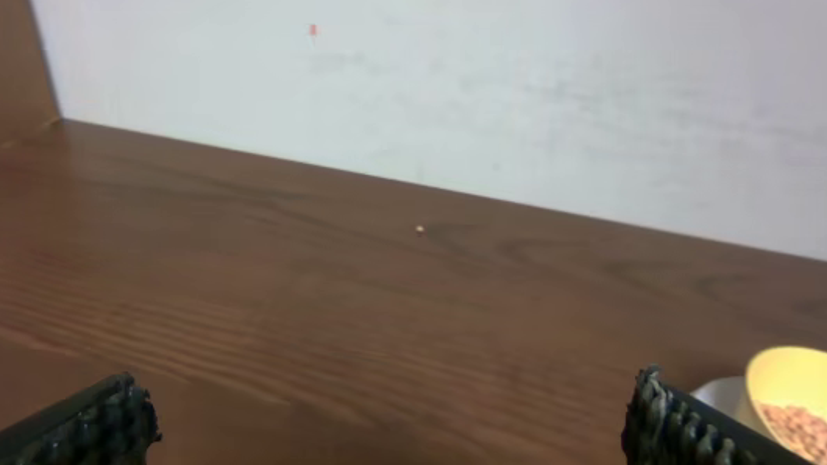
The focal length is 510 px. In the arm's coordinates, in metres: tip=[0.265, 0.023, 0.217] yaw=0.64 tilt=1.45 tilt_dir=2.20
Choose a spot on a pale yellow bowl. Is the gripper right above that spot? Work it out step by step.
Pale yellow bowl: pixel (807, 378)
Going straight down, the gripper lands: below the picture
Offset right in the picture ≈ 0.294 m
Offset up in the picture ≈ 0.167 m
Picture right, in the arm's axes = (cos(yaw), sin(yaw)) = (cos(0.64), sin(0.64)) = (0.802, 0.597)
Picture up, in the arm's axes = (-sin(yaw), cos(yaw)) = (-0.597, 0.802)
Move = offset right × picture right + offset up × picture up = 0.294 × (0.802, 0.597) + 0.167 × (-0.597, 0.802) = (0.136, 0.309) m
Goal = tip + move = (0.265, 0.023) + (0.136, 0.309) = (0.401, 0.332) m
Distance to move = √(0.136² + 0.309²) = 0.338 m
Lined up (within 0.02 m)? 0.338 ≥ 0.02, so no
